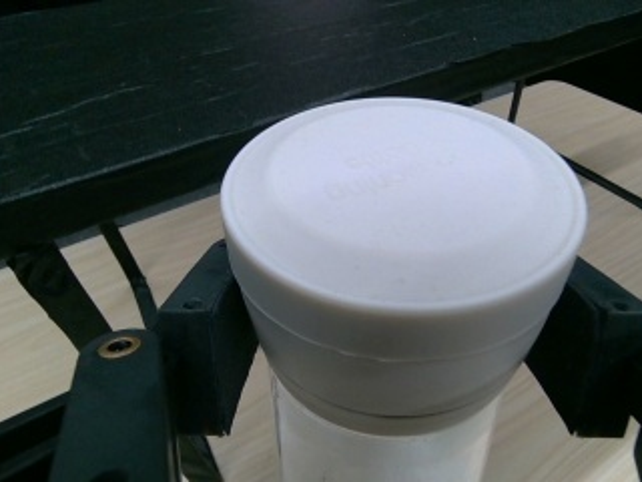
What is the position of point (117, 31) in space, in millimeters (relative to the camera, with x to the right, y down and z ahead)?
(-94, -97, 206)

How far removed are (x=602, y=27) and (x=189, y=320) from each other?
0.675 feet

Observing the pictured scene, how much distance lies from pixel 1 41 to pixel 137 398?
0.729 feet

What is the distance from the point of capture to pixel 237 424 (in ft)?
0.94

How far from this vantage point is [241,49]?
18.0cm

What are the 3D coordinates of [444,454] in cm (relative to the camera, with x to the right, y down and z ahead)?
(2.3, 3.9, 7.8)

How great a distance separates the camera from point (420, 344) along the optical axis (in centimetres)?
5.6

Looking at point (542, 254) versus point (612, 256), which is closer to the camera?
point (542, 254)

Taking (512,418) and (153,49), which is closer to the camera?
(153,49)

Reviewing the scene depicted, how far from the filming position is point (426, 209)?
0.213ft

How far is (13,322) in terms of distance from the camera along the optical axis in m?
0.36

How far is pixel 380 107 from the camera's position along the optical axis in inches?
3.40

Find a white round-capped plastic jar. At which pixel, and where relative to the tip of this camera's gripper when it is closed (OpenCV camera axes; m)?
(402, 262), offset (-0.005, -0.005, -0.055)

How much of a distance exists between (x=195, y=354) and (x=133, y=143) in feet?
0.26

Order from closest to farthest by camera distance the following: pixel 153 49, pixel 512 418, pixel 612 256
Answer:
pixel 153 49 → pixel 512 418 → pixel 612 256

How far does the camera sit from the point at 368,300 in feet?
0.18

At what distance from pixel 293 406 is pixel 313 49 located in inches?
5.64

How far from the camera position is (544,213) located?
64mm
